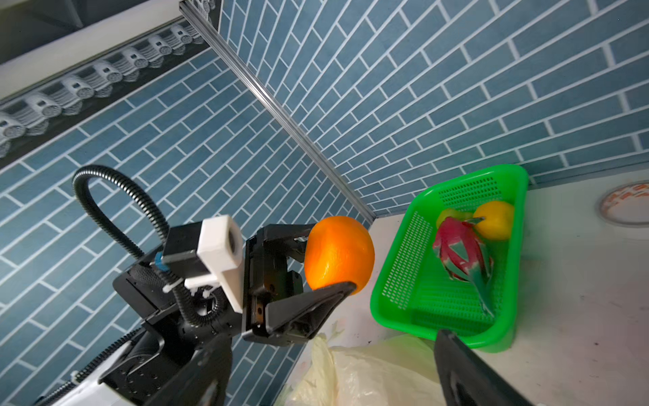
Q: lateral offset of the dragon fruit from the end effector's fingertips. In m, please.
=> 0.259 right
